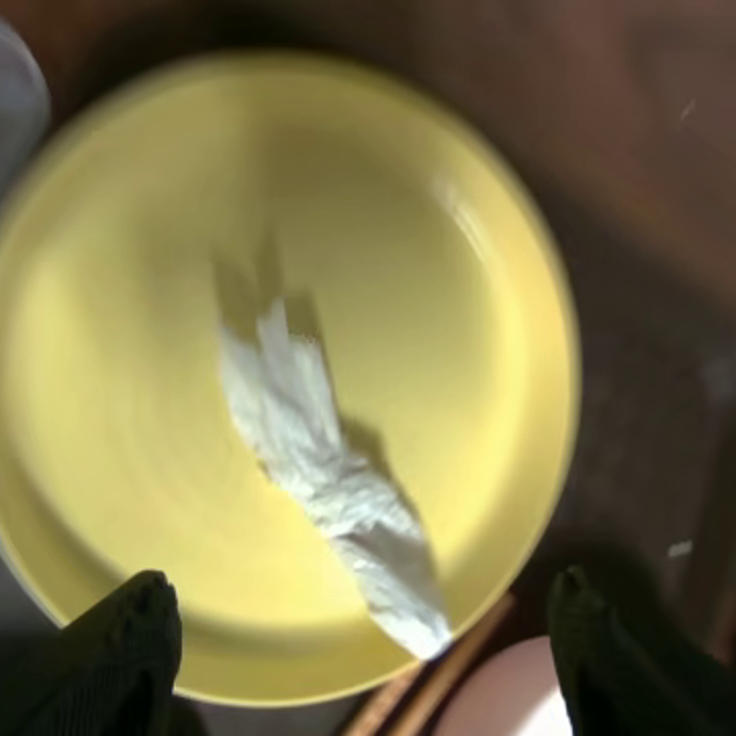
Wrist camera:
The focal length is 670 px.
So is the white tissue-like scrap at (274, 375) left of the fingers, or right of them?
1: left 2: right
1
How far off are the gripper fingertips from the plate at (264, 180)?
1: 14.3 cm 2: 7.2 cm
1
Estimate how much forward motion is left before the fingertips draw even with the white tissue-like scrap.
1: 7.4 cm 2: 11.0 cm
2
